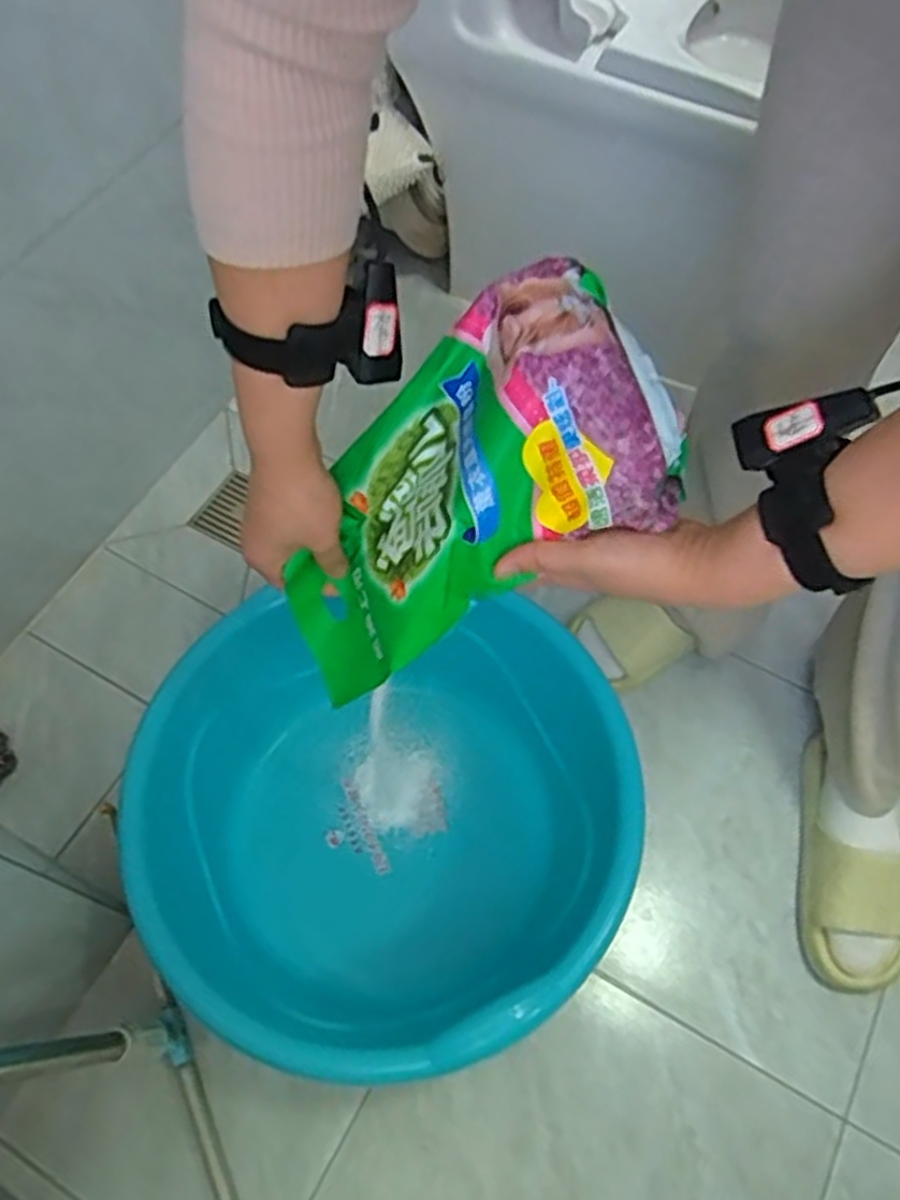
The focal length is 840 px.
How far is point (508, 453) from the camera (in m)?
0.51
